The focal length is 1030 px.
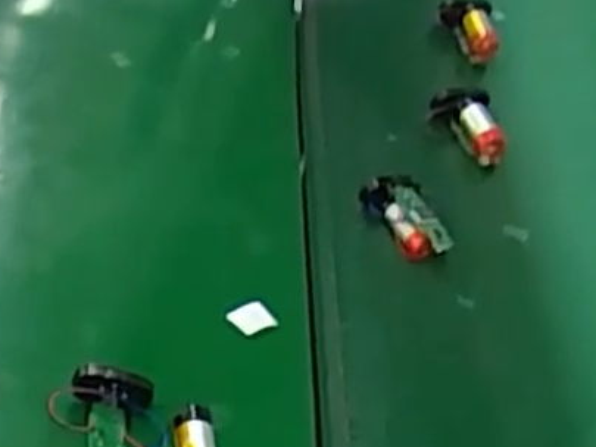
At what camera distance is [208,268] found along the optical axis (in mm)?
486

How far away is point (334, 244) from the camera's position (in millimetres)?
544

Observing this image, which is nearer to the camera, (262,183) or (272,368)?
(272,368)

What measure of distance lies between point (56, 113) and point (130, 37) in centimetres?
10.1

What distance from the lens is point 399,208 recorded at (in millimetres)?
553

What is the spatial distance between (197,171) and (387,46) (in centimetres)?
20.2

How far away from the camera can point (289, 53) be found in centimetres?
64.4

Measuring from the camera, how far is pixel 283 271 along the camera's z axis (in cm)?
50.5

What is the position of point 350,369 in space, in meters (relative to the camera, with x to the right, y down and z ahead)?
(0.023, 0.067, 0.488)

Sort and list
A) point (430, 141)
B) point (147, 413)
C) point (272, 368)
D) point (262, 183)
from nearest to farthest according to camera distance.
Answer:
1. point (147, 413)
2. point (272, 368)
3. point (262, 183)
4. point (430, 141)

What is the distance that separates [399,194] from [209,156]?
99 millimetres

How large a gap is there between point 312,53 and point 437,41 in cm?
9.9

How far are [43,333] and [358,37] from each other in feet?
1.094

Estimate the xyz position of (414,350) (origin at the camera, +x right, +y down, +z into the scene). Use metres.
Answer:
(0.052, 0.060, 0.507)

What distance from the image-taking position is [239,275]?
0.489 m

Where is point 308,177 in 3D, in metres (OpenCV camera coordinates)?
(0.004, -0.026, 0.584)

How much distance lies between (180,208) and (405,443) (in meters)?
0.154

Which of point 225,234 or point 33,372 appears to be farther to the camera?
point 225,234

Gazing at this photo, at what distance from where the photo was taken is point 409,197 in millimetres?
558

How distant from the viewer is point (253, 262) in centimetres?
49.9

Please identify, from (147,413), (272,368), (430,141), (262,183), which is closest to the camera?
(147,413)

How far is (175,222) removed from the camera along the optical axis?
0.506m

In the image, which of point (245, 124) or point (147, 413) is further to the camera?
point (245, 124)
